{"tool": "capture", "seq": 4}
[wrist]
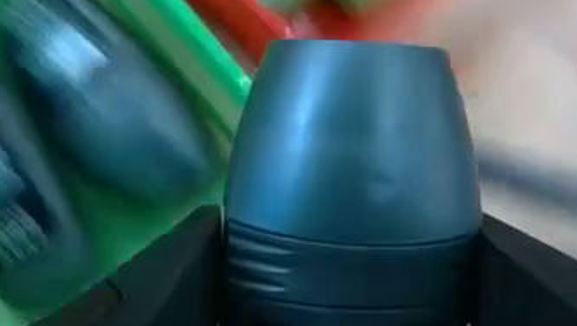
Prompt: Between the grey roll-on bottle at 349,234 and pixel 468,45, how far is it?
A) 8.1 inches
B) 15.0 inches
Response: A

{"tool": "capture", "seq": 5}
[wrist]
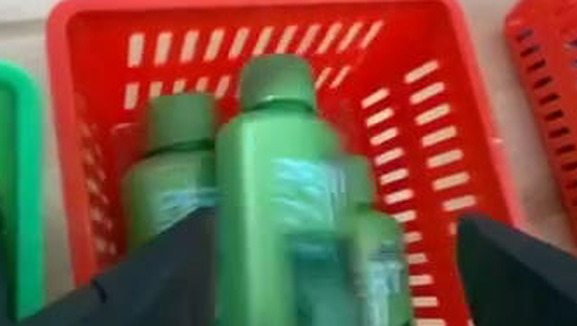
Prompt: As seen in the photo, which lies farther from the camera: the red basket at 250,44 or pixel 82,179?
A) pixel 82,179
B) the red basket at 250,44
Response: B

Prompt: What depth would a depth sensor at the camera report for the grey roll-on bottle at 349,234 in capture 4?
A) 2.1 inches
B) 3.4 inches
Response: B

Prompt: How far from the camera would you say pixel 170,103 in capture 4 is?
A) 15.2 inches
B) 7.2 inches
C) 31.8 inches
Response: B

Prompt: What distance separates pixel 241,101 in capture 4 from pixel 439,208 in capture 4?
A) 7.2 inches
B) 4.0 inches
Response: B

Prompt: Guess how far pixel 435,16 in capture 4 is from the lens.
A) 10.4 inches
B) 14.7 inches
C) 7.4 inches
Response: A

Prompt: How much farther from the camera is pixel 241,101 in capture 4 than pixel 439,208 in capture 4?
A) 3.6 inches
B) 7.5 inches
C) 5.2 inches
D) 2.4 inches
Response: A

